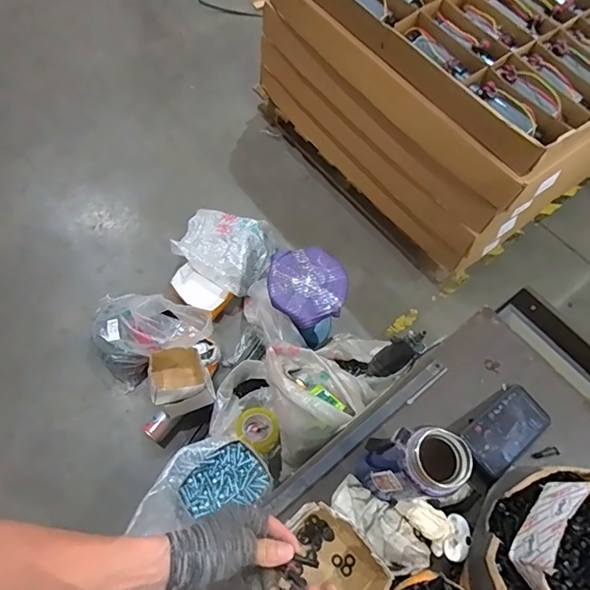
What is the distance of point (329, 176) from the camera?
5.642ft

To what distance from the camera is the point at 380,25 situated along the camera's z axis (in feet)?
4.043

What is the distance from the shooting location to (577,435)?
75.2 centimetres

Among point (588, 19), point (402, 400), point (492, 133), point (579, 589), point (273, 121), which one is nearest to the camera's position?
point (579, 589)

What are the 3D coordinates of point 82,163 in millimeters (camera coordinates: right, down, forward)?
(-805, -494, 1641)

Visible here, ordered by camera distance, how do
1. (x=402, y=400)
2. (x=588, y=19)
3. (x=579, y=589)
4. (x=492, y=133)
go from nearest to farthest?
(x=579, y=589) < (x=402, y=400) < (x=492, y=133) < (x=588, y=19)

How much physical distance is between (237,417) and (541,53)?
1.229 metres

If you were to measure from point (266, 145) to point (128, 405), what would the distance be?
45.12 inches

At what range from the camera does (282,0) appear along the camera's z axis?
1459 mm

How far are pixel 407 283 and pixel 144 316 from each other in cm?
90.3

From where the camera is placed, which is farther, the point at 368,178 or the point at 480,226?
the point at 368,178

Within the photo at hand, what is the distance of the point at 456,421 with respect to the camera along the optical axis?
0.741 metres

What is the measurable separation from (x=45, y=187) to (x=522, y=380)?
1608 millimetres

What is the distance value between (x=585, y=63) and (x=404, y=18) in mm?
470

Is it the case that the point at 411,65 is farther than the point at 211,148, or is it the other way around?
the point at 211,148

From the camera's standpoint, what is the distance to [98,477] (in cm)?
121.3

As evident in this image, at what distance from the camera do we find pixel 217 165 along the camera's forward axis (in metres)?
1.800

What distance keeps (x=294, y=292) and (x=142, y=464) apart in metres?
0.657

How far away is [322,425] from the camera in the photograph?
87.9 centimetres

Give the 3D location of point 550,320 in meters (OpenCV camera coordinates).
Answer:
(0.511, 0.054, 0.942)

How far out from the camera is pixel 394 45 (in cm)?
121.6

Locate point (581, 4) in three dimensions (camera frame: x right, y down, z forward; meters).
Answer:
(0.781, -0.796, 1.312)

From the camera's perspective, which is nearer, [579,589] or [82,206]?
[579,589]
